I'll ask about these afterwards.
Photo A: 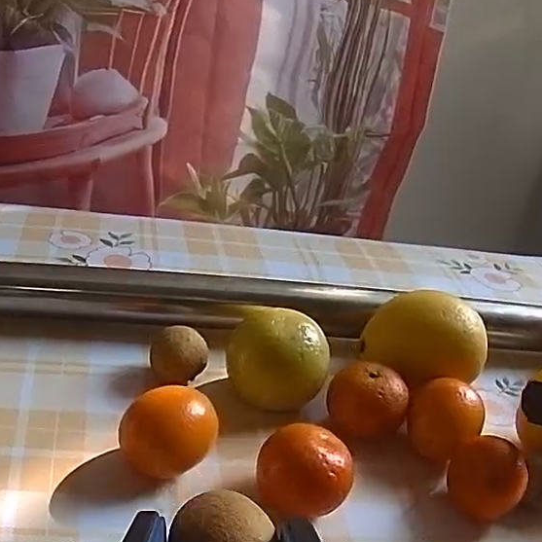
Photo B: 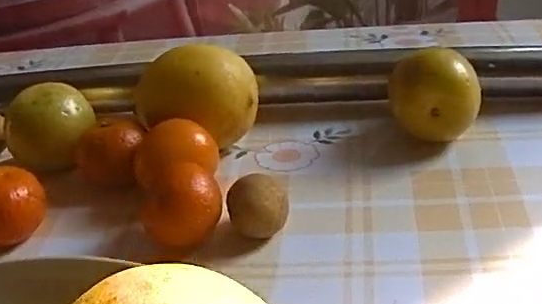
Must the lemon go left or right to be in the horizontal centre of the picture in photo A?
left
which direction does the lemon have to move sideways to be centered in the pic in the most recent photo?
left
